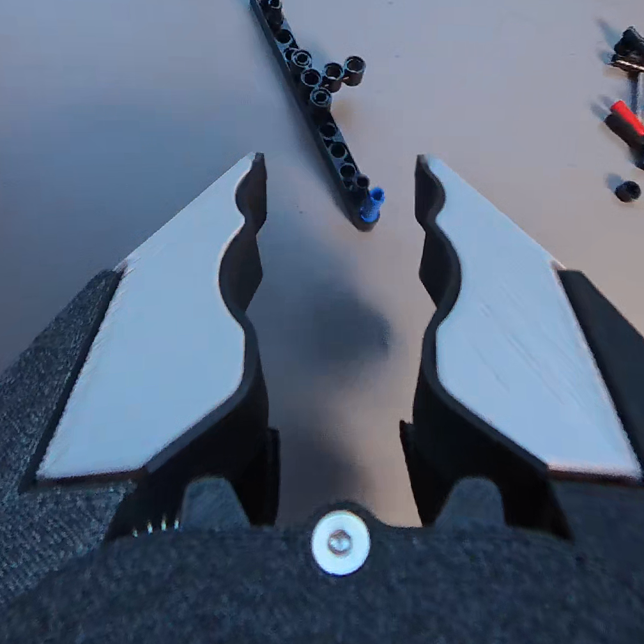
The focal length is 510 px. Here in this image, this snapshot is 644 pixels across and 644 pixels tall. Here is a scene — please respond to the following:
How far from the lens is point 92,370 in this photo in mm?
79

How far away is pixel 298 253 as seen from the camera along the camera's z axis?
0.543 feet

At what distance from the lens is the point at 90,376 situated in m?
0.078

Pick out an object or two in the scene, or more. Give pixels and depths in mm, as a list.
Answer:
- table (66, 27): 168 mm
- black holed beam (311, 101): 156 mm

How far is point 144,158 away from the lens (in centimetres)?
16.5

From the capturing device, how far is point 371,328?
0.539 feet

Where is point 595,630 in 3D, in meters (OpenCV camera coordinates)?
(0.024, 0.026, 0.052)

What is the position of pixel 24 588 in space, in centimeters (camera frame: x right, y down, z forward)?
(-2.9, 2.5, 6.0)

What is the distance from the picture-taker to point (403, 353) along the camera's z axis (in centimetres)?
16.4

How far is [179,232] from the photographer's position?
0.335 feet

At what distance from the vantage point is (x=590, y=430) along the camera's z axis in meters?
0.069
